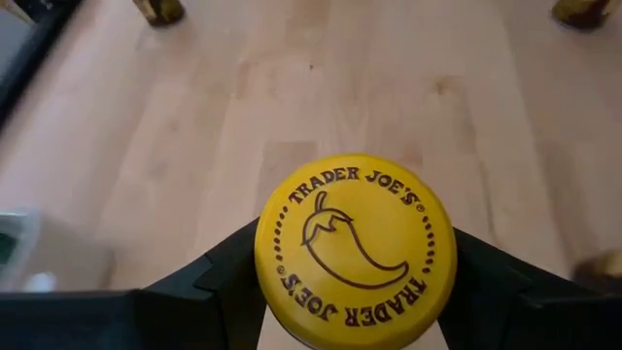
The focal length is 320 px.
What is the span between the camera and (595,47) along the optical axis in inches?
11.91

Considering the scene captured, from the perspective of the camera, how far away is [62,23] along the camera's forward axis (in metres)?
0.41

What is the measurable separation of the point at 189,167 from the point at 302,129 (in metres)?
0.11

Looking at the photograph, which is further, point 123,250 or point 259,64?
point 259,64

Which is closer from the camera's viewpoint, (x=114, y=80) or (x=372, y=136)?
(x=372, y=136)

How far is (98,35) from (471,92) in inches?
17.60

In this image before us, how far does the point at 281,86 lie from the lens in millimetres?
325

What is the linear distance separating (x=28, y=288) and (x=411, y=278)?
232 millimetres

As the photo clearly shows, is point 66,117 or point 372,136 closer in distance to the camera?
point 372,136

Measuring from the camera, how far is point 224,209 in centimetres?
27.0

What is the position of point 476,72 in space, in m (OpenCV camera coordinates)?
(0.159, -0.103, 0.305)

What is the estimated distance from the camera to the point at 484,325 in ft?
0.22

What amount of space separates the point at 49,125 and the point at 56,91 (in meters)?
0.05

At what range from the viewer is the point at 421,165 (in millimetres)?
268

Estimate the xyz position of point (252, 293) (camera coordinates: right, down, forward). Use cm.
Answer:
(-1.5, 2.8, 7.7)

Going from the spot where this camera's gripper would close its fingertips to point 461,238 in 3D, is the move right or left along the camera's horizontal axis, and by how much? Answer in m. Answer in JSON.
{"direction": "right", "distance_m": 0.029}

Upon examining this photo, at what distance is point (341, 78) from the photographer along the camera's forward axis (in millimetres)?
321

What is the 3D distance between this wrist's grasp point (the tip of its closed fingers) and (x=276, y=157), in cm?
18.6

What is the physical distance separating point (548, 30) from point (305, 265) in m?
0.38

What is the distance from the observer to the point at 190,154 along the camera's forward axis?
30.0cm

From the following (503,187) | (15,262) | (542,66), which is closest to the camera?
(15,262)

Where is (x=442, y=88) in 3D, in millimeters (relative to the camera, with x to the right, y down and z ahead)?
(124, -86, 301)

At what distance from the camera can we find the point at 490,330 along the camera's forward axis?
0.216ft

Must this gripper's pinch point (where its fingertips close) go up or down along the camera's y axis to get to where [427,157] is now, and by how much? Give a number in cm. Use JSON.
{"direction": "up", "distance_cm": 3.7}

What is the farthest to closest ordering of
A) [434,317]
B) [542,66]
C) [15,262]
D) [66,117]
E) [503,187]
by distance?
[66,117]
[542,66]
[503,187]
[15,262]
[434,317]

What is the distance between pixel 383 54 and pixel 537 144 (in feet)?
0.55

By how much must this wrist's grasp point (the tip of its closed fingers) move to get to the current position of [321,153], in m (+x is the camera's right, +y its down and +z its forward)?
(-0.003, -0.042, 0.175)
